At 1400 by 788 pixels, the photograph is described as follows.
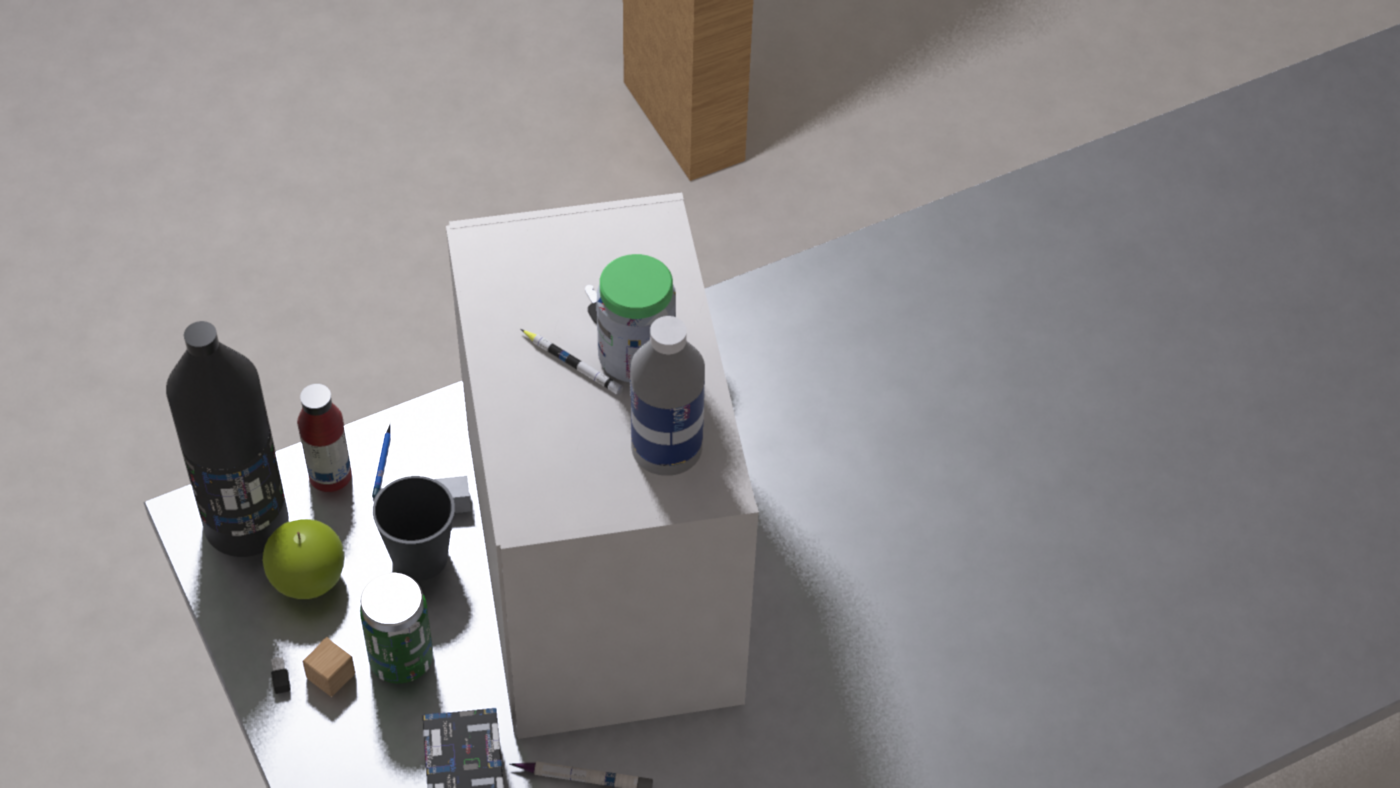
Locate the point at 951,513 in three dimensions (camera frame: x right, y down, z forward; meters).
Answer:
(0.261, 0.124, 2.412)

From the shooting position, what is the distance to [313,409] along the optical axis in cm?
231.0

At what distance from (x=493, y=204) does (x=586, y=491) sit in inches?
73.77

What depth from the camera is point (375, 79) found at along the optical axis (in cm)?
399.3

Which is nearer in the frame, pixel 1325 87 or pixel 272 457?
pixel 272 457

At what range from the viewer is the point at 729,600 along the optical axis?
83.10 inches

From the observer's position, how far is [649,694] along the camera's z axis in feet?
7.291

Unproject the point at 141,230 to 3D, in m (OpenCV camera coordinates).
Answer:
(-0.909, -0.266, 3.779)

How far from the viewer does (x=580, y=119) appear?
394.6 centimetres

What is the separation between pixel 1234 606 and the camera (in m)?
2.351

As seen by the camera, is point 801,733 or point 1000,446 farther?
point 1000,446

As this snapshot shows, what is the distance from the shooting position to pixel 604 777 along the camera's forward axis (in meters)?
2.208

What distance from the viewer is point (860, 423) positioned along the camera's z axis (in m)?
2.479

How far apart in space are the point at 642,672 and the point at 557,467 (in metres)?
0.264

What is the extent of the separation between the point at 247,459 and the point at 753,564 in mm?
521

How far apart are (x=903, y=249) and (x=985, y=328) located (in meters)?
0.141

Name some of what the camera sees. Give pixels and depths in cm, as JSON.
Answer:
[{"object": "pen", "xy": [381, 462], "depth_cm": 242.7}, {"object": "bottle", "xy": [667, 400], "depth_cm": 193.6}]

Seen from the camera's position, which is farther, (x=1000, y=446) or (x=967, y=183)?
(x=967, y=183)
